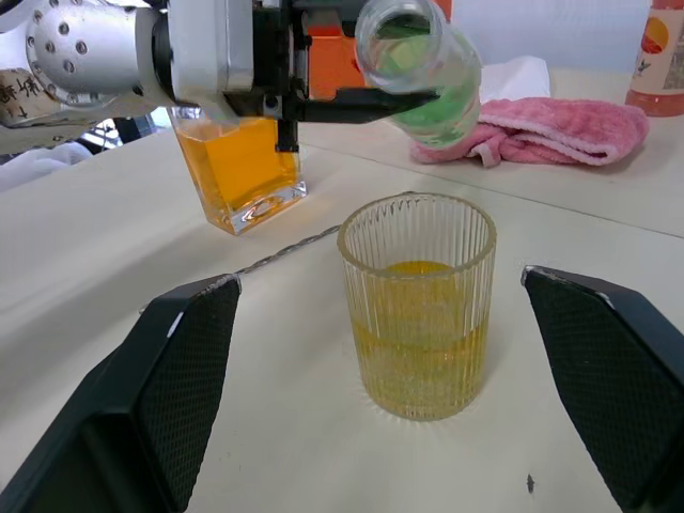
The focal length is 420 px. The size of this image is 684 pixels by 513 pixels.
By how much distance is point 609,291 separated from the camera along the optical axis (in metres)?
0.075

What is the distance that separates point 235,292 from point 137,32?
0.601ft

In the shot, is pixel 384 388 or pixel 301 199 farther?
pixel 301 199

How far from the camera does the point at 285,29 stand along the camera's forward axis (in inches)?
7.55

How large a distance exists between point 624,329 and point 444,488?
5.80 inches

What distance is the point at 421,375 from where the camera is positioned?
0.191 metres

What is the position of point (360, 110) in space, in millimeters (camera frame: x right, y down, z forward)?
(10, -74, 217)

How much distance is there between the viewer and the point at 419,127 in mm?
248

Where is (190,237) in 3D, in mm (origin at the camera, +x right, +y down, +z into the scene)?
(-138, -15, 385)

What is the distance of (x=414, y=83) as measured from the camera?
204 mm

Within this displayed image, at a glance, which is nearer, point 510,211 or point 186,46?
point 186,46

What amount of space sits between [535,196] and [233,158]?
0.261 meters

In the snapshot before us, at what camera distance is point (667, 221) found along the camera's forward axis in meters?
0.311

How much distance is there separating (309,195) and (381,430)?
10.45 inches

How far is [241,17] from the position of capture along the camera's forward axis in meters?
0.182

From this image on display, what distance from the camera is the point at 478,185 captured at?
0.393m

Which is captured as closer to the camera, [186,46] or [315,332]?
[186,46]

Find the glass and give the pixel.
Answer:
(417, 305)
